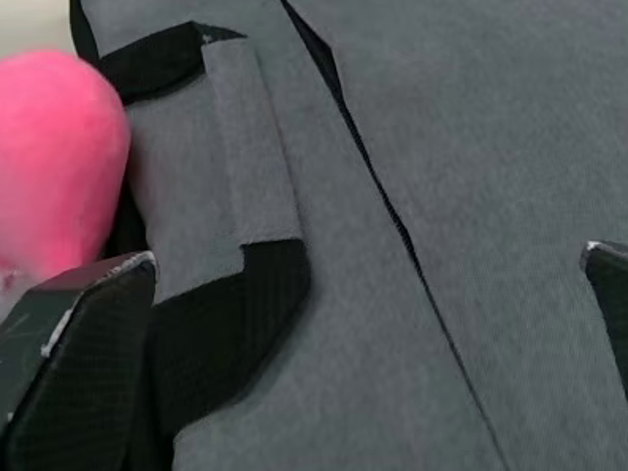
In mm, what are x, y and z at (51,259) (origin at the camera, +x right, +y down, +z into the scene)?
(-76, 7, 180)

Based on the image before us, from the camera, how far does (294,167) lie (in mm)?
206

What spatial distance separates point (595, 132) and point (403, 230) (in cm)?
8.4

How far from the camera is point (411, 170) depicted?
20.4 cm

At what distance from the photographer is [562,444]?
0.150 m

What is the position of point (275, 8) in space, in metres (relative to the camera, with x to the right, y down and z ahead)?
(-0.017, -0.097, 0.264)

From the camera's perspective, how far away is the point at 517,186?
0.201 m

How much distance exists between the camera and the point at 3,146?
0.571 ft

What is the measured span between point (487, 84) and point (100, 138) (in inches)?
5.49

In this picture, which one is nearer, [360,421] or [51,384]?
[51,384]

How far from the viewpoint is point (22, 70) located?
186mm

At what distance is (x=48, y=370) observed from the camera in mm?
64

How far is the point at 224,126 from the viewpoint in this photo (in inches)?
8.63

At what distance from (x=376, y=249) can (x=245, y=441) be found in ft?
0.219

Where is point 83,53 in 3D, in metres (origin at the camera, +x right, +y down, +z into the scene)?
(-0.100, -0.079, 0.266)

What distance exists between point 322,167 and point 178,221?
0.050m

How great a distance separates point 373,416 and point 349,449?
0.010 metres

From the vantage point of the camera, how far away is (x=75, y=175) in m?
0.180

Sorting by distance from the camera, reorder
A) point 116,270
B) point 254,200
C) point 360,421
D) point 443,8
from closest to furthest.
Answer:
point 116,270, point 360,421, point 254,200, point 443,8

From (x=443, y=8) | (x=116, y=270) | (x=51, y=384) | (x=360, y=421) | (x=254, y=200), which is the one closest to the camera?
(x=51, y=384)

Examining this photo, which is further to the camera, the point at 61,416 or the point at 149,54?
the point at 149,54

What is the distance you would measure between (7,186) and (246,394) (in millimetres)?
90

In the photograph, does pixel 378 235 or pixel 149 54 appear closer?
pixel 378 235
